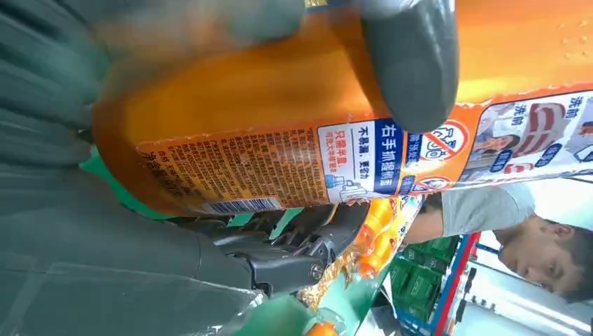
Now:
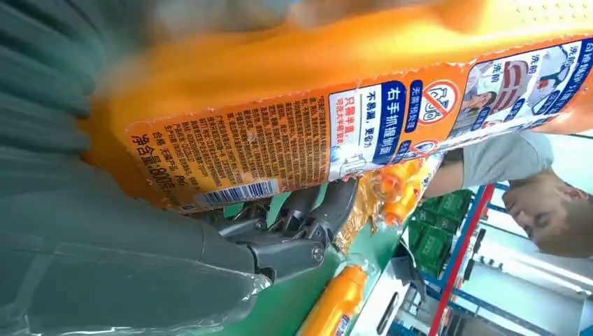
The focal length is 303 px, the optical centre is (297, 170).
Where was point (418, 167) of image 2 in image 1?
[392, 217]
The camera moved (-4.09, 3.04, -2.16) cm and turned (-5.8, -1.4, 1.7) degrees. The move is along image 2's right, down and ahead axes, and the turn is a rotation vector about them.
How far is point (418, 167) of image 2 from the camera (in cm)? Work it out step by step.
Same point in image 1: (392, 217)
Lens distortion: small
Without the rotation = (392, 217) rotated by (5.8, 1.4, -1.7) degrees = (400, 183)
Shift in x = 400 - 418 = -18 px
Pixels from centre = 400 - 297 = 103 px
Depth = (focal length * move right - pixels from centre * move ahead) / shift = (303 * (-4.09) - 103 * (-2.16)) / (-18) = (-1239.27 - (-222.48)) / (-18) = -1016.79 / (-18) = 56.5 cm
